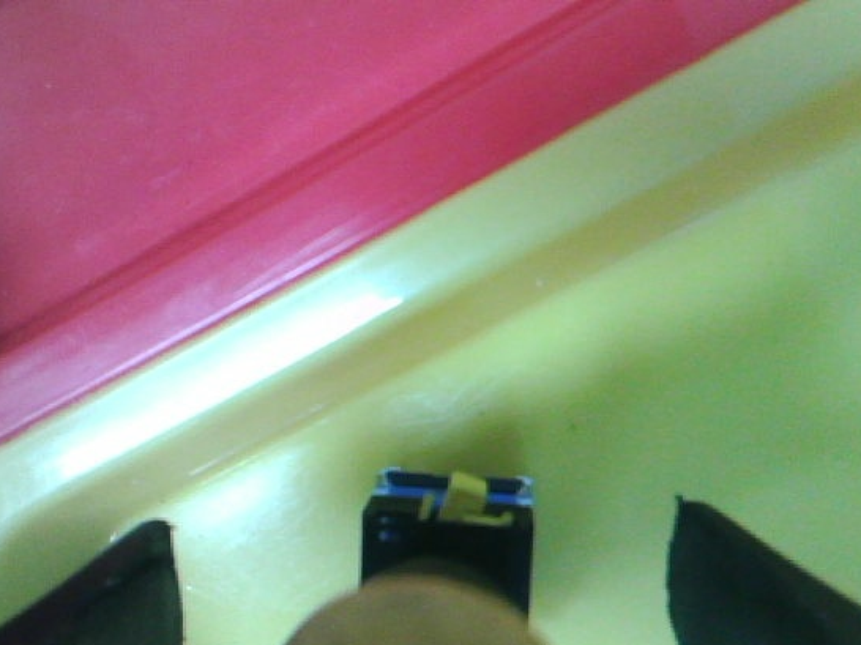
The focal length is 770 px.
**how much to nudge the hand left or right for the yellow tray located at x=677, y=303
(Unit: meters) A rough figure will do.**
Right by 0.05m

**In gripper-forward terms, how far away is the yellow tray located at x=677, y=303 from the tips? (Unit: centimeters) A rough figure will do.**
5cm

